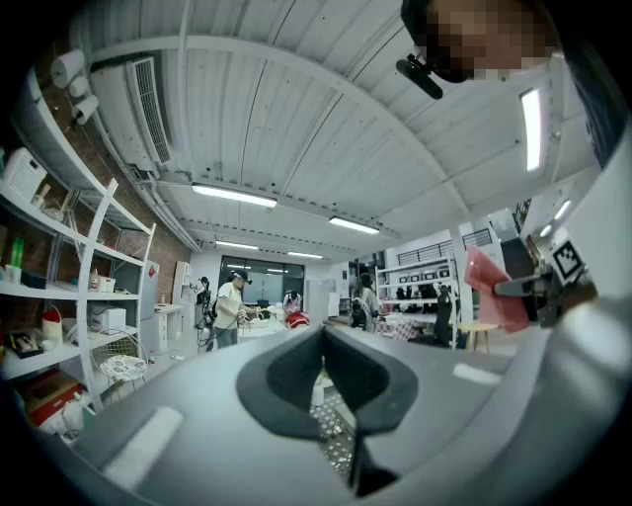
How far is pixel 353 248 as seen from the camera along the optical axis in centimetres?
536.8

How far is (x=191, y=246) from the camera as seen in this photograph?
3.863 metres

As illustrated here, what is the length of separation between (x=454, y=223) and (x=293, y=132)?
3.637 metres

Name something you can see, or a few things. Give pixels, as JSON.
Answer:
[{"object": "lattice table", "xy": [338, 443]}]

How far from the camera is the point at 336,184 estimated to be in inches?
87.53

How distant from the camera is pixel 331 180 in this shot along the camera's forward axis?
2.140 m

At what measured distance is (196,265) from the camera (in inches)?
167.29

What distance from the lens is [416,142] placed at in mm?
1196

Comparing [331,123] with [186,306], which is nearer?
[331,123]

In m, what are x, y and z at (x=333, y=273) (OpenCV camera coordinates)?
(0.537, 0.827, 5.909)

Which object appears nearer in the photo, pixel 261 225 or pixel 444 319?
pixel 444 319

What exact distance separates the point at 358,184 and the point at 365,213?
100.1 centimetres

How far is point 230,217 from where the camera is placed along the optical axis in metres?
3.140

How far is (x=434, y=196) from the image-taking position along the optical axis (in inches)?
90.15

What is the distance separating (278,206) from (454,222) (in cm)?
375.2

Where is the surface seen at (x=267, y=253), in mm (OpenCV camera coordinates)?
(-1915, 29, 5226)

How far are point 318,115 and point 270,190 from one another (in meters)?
1.448

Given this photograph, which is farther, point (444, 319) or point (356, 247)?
point (356, 247)
